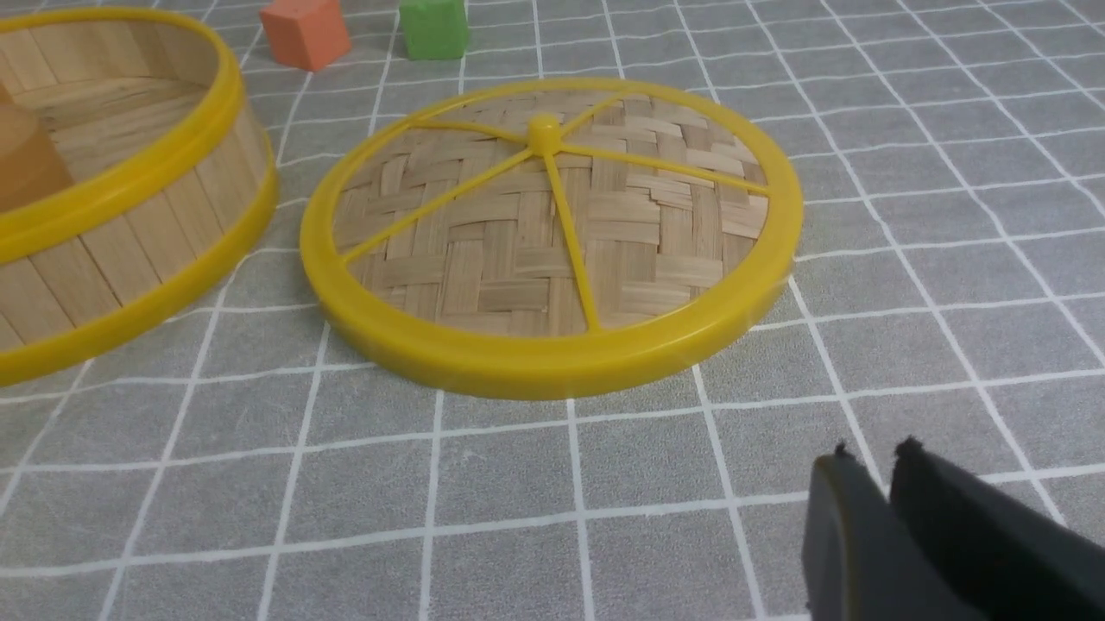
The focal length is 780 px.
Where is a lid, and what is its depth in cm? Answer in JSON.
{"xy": [552, 233], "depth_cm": 31.4}
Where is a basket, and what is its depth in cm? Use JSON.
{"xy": [130, 251], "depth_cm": 31.5}
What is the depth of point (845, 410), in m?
0.276
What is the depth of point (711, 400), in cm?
28.4
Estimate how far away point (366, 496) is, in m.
0.263
